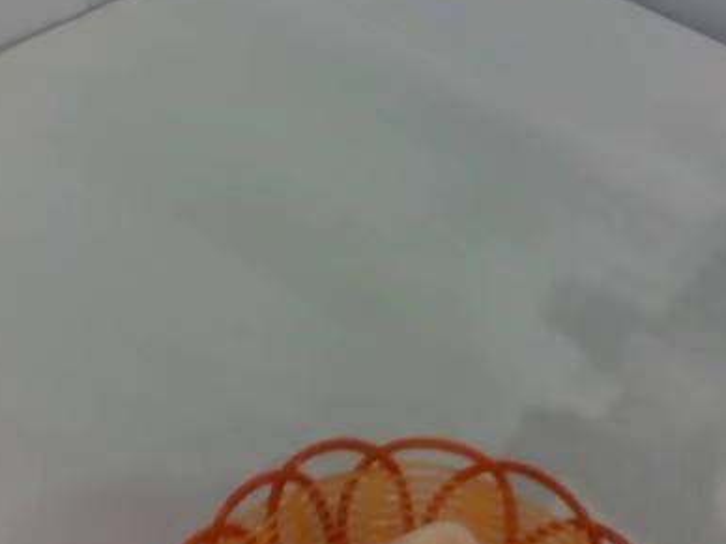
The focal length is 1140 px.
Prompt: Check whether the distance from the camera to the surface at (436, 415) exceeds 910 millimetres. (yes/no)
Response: no

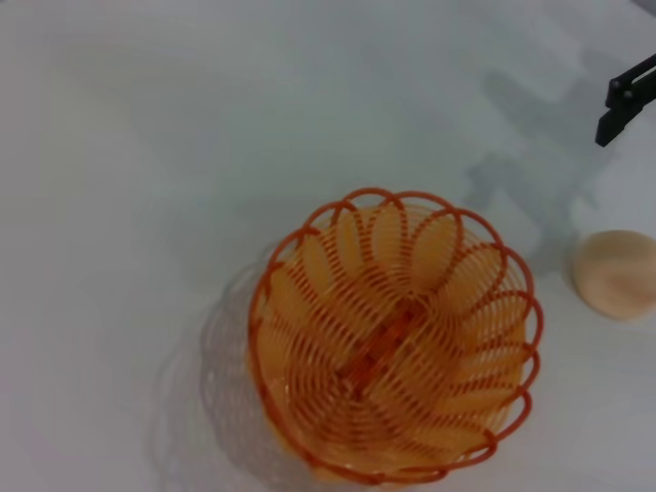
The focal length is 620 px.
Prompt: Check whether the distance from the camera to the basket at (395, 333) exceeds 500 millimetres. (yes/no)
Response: no

